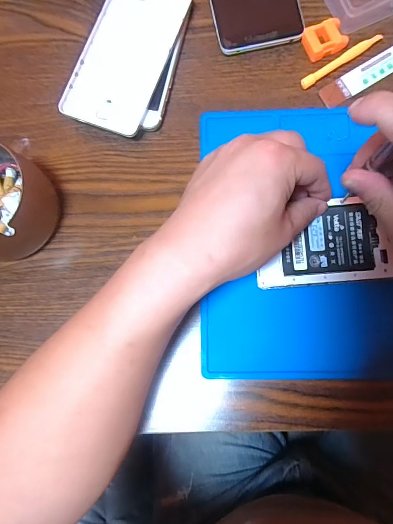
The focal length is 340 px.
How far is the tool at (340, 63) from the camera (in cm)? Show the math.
Edge pixels: (300, 86), (382, 34)
True size parallel to the image plane ≈ 8.5 cm
Size in pixels = √((382 - 300)² + (86 - 34)²) = 97 px
Depth = focal length · true size / size in pixels = 340 · 8.5 / 97 = 29.8 cm
